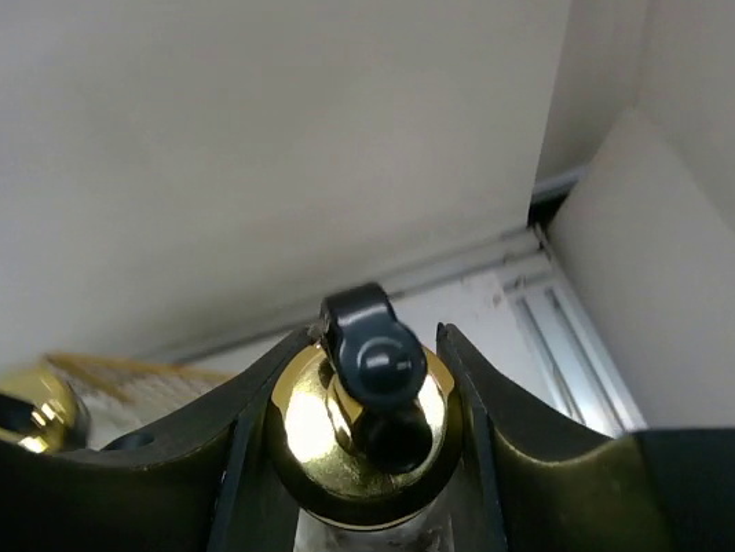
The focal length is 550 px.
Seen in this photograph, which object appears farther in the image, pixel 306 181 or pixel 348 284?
pixel 348 284

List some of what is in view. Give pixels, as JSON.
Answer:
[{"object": "held glass bottle", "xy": [353, 437]}]

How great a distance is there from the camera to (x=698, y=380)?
40.7 centimetres

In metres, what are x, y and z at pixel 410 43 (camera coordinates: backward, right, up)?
(-0.335, 0.027, 0.145)

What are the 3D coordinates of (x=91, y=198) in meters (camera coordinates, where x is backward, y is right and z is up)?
(-0.369, -0.183, 0.051)

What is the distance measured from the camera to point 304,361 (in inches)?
4.33

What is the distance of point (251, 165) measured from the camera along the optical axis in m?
0.384

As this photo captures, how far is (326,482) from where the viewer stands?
9.6cm

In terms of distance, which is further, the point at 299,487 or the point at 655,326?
the point at 655,326

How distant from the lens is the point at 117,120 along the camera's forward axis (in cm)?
32.5

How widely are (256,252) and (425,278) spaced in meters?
0.169

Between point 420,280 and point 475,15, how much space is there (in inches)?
10.43

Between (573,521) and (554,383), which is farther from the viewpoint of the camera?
(554,383)

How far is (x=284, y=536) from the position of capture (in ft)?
0.360

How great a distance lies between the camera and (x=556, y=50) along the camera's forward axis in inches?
14.57

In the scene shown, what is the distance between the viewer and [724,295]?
0.370m

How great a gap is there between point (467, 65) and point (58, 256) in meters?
0.322

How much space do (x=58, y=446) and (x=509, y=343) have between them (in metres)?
0.385
